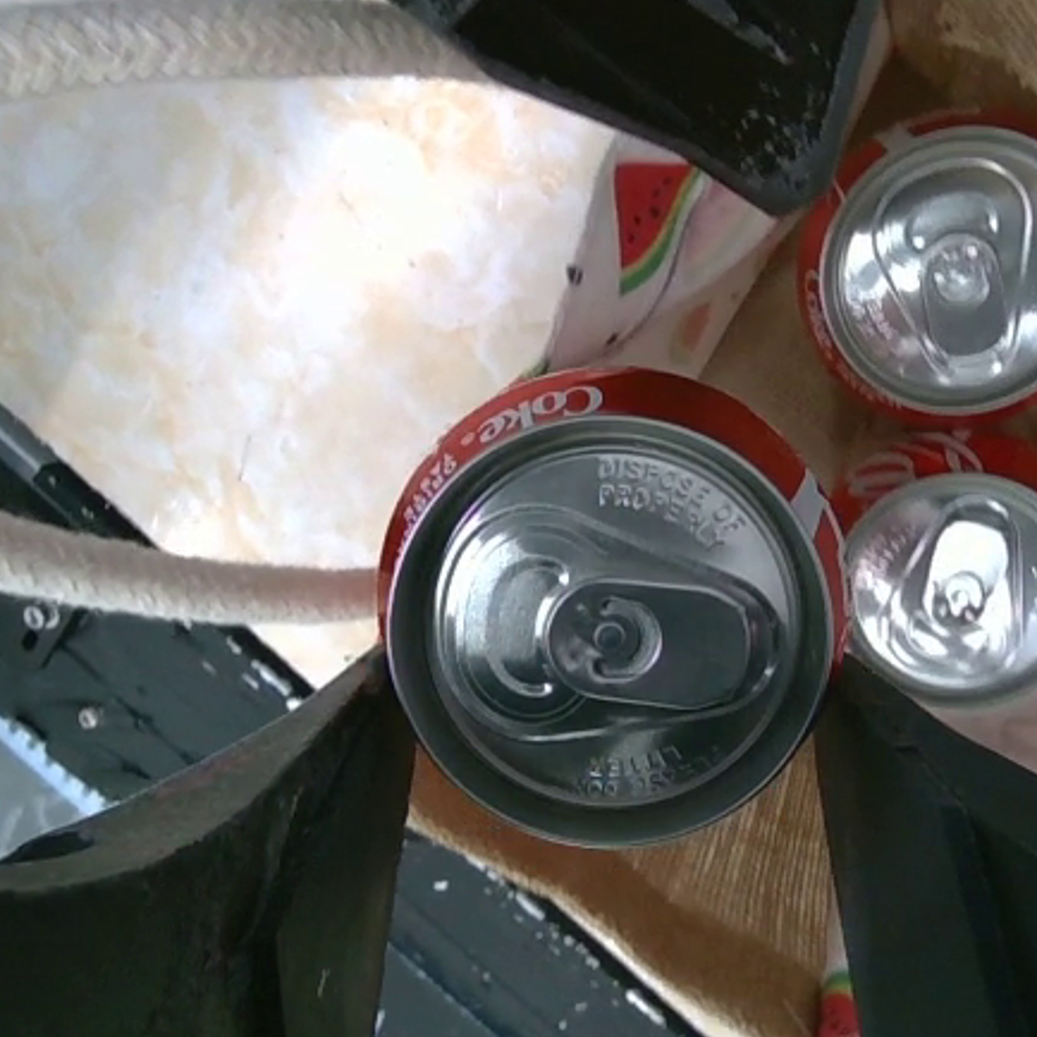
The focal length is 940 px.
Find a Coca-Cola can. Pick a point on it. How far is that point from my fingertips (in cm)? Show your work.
Where the fingertips would meet: pixel (628, 656), depth ≈ 14.9 cm
Coca-Cola can: pixel (973, 545), depth ≈ 19.5 cm
Ahead = object depth - fingertip depth = 19.5 - 14.9 = 4.6 cm
Right of the fingertips ≈ 7.1 cm
Down from the fingertips ≈ -1.7 cm
Straight-line distance = √(ahead² + right² + down²) = √(4.6² + 7.1² + (-1.7)²) = 8.6 cm
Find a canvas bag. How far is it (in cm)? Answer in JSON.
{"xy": [718, 913], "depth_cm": 23.0}
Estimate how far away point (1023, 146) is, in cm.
17.4
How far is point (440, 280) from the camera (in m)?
0.326
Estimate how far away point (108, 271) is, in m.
0.354
